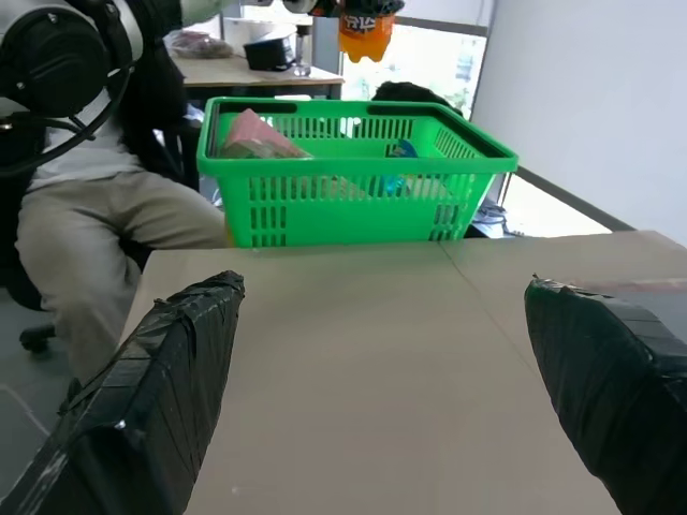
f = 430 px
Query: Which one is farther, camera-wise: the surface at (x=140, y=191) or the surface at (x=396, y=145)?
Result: The surface at (x=140, y=191) is the farther one.
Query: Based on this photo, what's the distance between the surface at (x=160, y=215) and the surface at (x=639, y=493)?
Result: 103.6 centimeters
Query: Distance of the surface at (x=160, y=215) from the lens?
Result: The depth is 97.9 centimeters.
